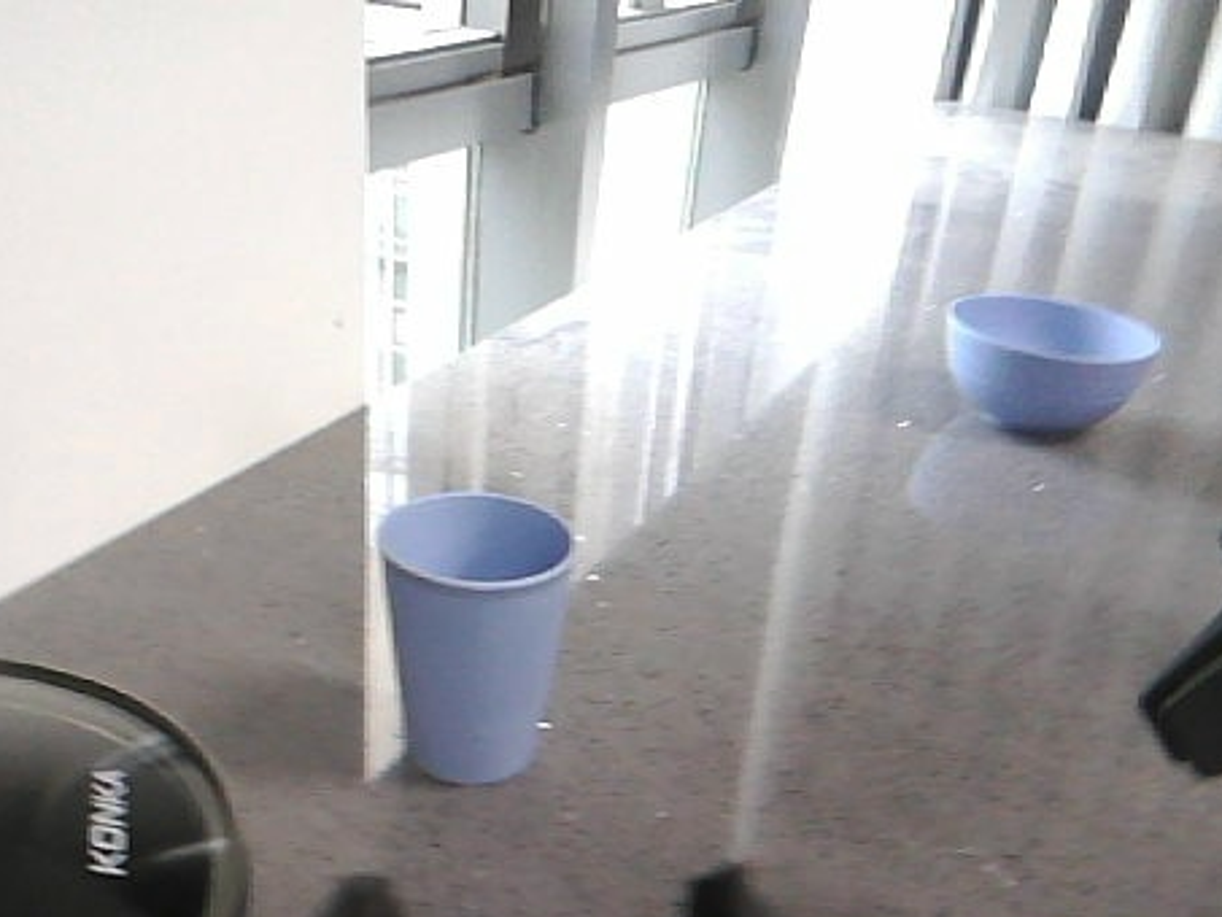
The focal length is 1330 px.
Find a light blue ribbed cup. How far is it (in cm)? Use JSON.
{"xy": [484, 675], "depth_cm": 53.9}
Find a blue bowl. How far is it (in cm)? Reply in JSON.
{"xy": [1042, 365], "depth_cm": 94.3}
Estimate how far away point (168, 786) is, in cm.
31.2
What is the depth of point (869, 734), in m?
0.626
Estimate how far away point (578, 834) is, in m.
0.547
